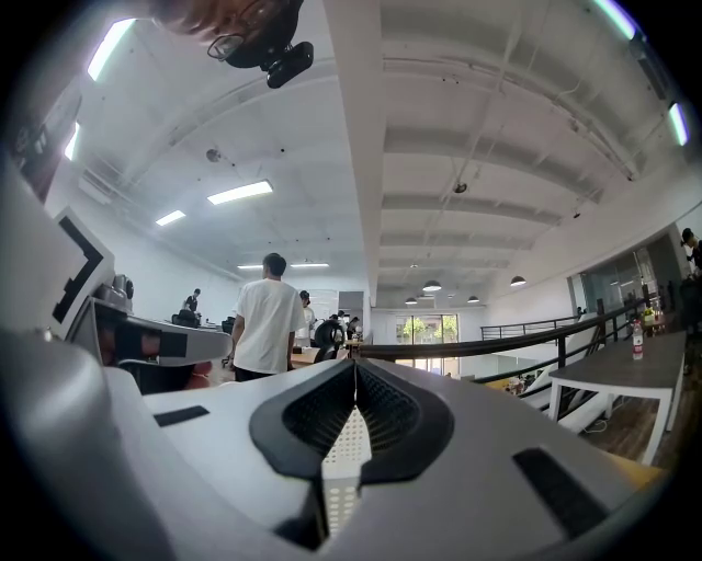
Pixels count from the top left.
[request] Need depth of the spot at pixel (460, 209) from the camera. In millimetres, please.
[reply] Roughly 3411 millimetres from the viewpoint.
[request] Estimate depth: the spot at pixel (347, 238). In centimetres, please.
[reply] Its depth is about 510.1 centimetres.
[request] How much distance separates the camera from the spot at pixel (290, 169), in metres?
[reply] Estimated at 2.647 metres.
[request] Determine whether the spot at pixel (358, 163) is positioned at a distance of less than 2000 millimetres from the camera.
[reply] yep
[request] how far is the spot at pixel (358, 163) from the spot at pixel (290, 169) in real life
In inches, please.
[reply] I get 94.2 inches.
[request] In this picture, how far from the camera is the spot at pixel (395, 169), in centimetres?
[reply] Around 272.9 centimetres.
